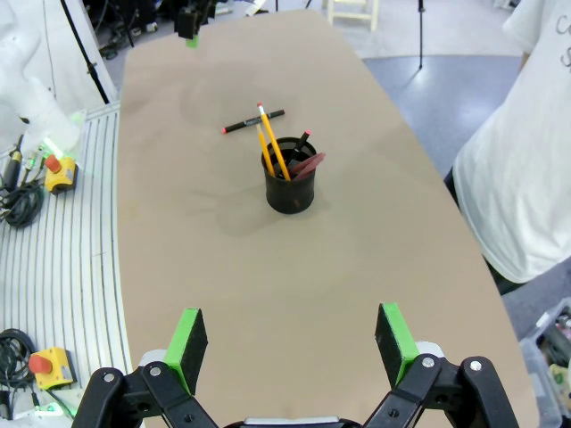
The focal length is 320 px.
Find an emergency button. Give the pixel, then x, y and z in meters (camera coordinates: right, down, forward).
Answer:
[45, 366], at (-0.460, 0.276, 0.453)

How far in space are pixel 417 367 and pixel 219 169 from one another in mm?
538

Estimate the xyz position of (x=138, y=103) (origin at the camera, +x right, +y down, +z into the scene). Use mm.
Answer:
(-348, -279, 680)

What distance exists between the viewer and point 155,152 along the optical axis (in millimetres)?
607

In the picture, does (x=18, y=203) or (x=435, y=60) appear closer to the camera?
(x=18, y=203)

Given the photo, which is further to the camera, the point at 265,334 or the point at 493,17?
the point at 493,17

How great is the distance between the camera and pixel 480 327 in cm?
43.7

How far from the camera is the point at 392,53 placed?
226.1 cm

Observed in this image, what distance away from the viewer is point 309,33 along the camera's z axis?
796mm

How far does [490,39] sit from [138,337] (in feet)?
12.29

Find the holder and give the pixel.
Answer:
(291, 183)

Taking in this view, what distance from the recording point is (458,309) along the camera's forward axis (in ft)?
1.49

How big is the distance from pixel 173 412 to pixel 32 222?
90.3 cm

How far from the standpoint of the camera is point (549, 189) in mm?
441

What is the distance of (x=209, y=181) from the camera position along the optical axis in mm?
571

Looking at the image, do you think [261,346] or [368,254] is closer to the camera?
[261,346]

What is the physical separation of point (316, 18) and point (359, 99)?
0.39 m

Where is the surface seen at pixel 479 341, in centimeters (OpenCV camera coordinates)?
(30.6, 19.0, 42.6)

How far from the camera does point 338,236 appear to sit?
517 mm
